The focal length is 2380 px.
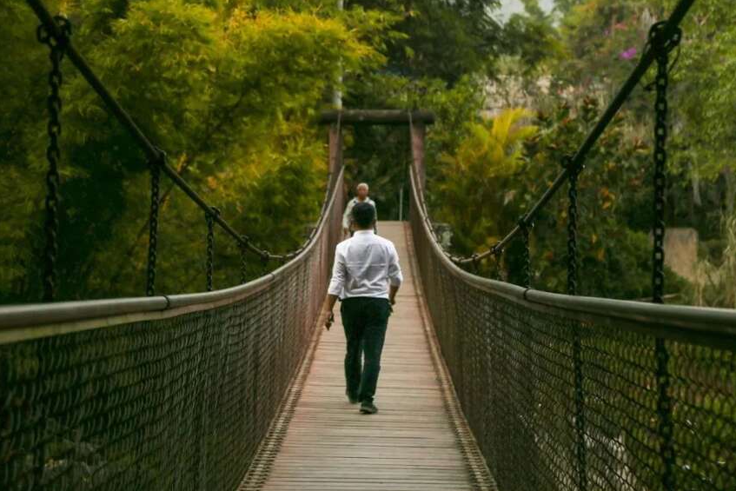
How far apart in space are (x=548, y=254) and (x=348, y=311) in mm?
15409

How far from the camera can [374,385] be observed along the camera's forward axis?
1315 cm

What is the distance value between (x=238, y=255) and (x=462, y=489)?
63.0 feet

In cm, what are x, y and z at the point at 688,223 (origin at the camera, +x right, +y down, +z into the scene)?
(646, -44, 4795)

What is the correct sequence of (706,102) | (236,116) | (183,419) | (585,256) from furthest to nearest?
(706,102), (585,256), (236,116), (183,419)

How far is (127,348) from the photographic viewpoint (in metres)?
5.13

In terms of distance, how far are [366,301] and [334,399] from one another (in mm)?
1742

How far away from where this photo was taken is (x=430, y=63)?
47.0m

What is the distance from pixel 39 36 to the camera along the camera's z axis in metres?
5.24

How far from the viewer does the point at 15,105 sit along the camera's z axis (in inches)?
769

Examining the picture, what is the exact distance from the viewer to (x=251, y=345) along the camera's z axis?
1014 centimetres

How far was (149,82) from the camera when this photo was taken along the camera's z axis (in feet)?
65.2

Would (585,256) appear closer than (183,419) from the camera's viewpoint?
No

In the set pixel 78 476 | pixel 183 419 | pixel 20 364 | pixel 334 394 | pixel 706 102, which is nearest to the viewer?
pixel 20 364

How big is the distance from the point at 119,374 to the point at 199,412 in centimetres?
232

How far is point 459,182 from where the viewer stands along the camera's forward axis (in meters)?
34.9

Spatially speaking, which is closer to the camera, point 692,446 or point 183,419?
point 692,446

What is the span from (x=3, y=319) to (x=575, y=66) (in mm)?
59504

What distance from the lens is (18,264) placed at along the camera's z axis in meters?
19.2

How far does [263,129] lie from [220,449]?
15490mm

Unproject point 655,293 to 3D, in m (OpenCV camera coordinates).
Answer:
(0.61, 0.10, 5.07)

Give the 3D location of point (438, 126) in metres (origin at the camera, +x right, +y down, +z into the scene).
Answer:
(1.24, -2.10, 41.98)

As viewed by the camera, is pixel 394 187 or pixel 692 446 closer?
pixel 692 446
